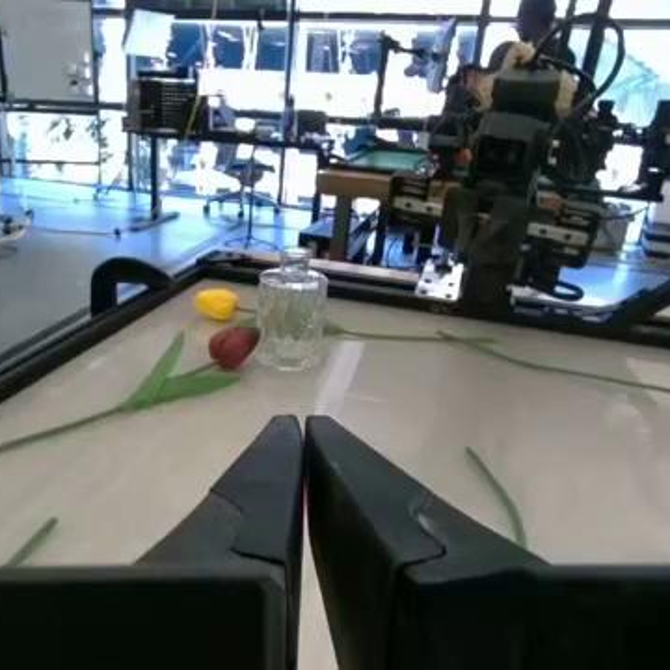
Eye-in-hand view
Prompt: Compared with the thin green stem @ (40, 538), which side edge of the frame is the leaf @ (142, 397) closer to, left or right?
Response: Right

Prompt: If someone said the leaf @ (142, 397) is to the right of the thin green stem @ (40, 538) in this photo, would they be right?
Response: Yes

Prompt: After mirroring the image top-to-bottom, which would appear higher, the thin green stem @ (40, 538) or the leaf @ (142, 397)?
Response: The thin green stem

